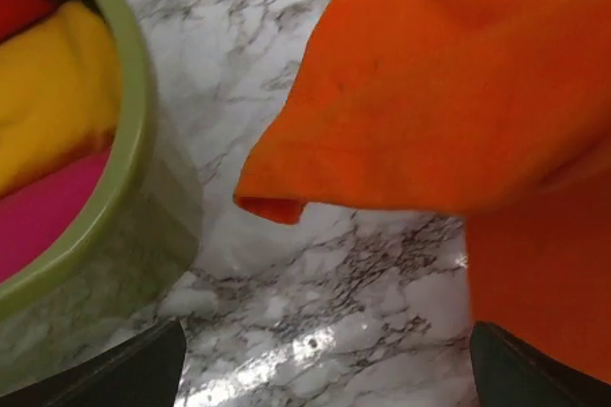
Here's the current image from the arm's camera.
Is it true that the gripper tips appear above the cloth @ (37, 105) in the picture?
no
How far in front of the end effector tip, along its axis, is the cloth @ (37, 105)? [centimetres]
~13.7 cm
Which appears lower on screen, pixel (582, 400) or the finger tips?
pixel (582, 400)
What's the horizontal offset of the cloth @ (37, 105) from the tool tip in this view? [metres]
0.140 m to the left
